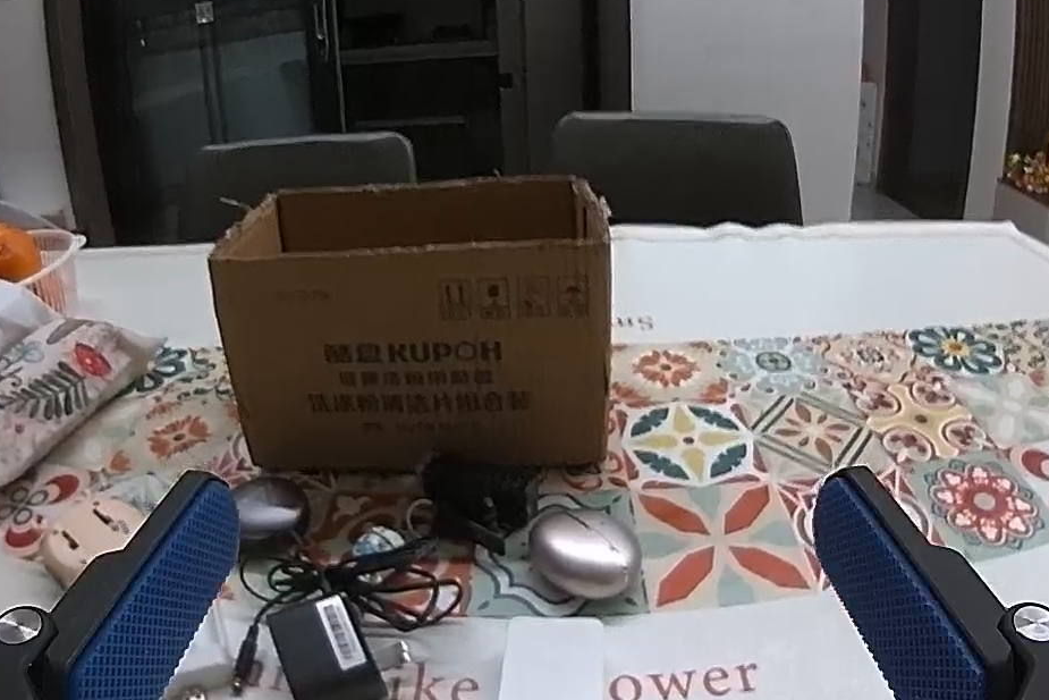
Prompt: Looking at the cardboard box seen at (396, 325), would the white plug adapter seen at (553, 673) have to come closer to the camera or go farther from it to end up there?
(A) farther (B) closer
Response: A

Prompt: Would the gripper, opening to 0.4 metres, be wide enough for the cardboard box seen at (396, 325)?
(A) Yes (B) No
Response: A

